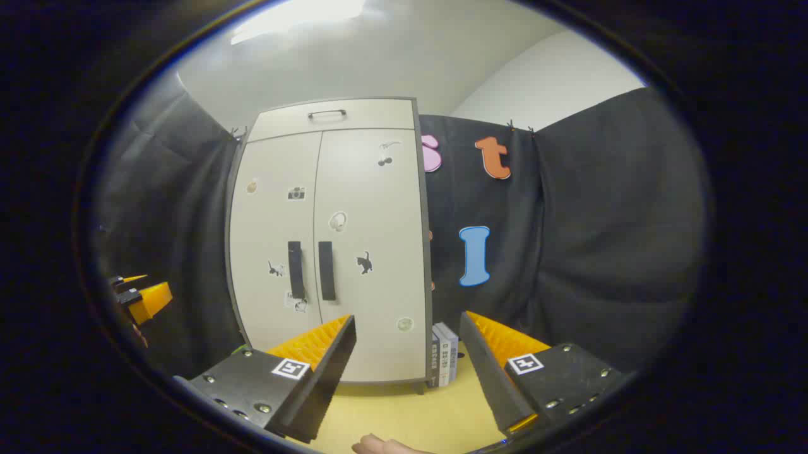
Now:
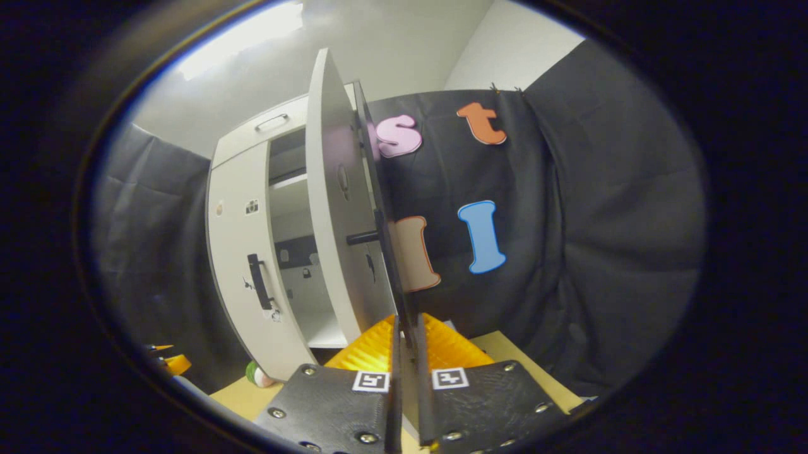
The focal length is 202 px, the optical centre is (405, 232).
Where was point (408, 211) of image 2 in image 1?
hidden
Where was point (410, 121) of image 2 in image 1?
[434, 142]
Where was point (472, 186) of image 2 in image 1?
[474, 212]
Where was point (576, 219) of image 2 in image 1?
[551, 251]
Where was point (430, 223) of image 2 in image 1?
[435, 237]
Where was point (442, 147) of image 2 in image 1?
[457, 173]
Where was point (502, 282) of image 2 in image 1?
[483, 296]
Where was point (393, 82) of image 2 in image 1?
[420, 97]
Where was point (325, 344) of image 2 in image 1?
hidden
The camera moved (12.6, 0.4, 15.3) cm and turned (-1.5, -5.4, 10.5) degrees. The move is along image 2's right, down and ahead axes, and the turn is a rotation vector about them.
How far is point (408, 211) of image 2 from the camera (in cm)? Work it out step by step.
In image 1: hidden, so can't triangulate
Depth by eye: about 74.5 cm
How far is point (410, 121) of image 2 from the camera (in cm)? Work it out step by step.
In image 1: (434, 142)
Lens distortion: too large to triangulate
Depth by eye: about 76.4 cm
